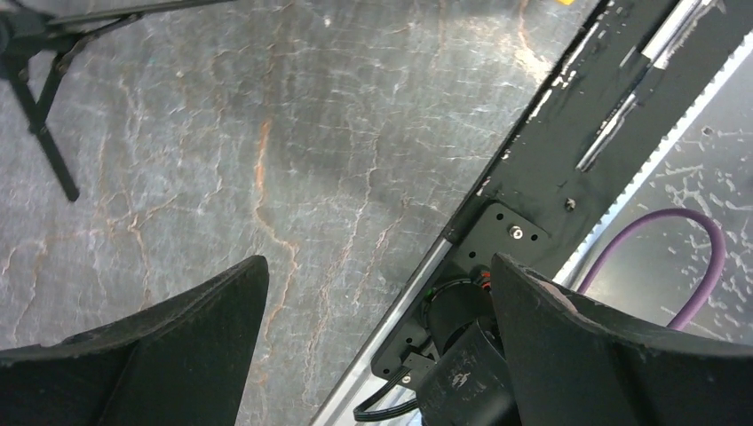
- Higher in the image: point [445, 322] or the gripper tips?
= the gripper tips
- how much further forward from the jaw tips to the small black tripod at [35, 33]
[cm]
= 10.9
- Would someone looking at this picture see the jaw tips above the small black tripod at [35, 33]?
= no
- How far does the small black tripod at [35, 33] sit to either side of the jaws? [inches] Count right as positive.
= -6.6
